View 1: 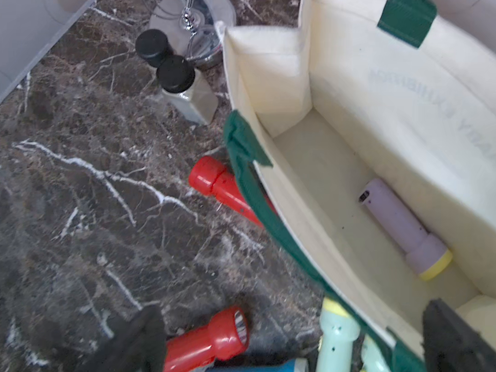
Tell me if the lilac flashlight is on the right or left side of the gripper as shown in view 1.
right

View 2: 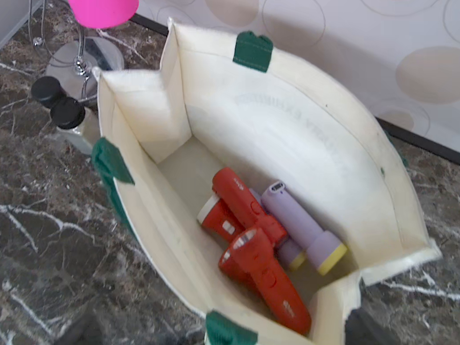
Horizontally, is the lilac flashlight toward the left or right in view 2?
right

